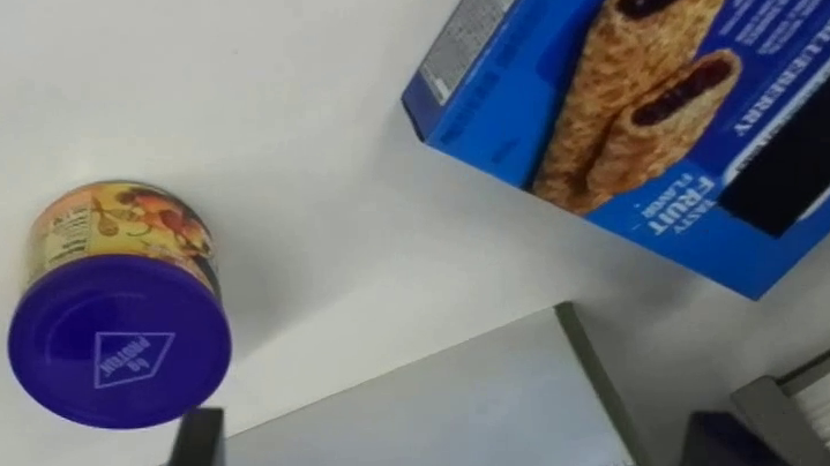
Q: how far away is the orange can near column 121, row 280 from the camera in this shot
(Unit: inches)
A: 12.5 in
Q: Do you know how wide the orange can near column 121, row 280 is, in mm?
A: 79 mm
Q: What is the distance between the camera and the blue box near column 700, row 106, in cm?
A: 31.5 cm
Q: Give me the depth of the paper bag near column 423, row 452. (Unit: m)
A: 0.401 m
